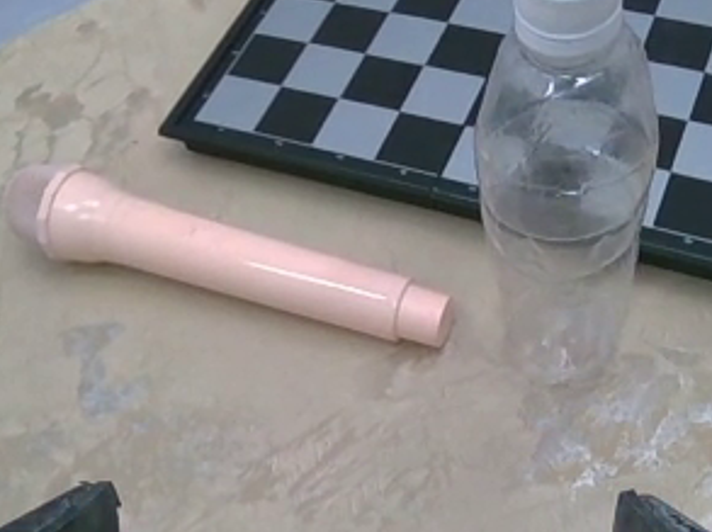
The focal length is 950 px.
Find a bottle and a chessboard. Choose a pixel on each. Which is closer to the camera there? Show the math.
Bottle: pixel (564, 125), depth ≈ 29.0 cm
Chessboard: pixel (343, 78), depth ≈ 51.6 cm
Compare the depths: 29.0 < 51.6
Closer to the camera: bottle
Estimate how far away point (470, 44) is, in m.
0.519
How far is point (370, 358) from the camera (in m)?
0.446
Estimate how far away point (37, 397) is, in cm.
45.3
